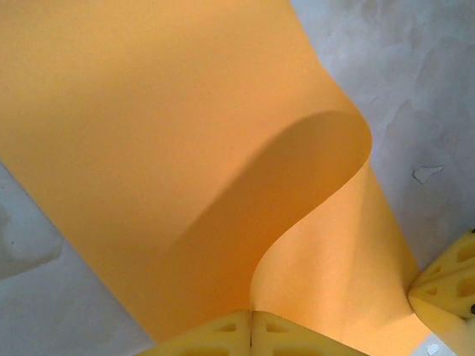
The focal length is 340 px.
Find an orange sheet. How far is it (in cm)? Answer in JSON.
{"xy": [175, 131], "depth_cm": 10.1}
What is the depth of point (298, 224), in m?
0.118
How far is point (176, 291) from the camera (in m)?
0.104
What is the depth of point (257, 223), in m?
0.112
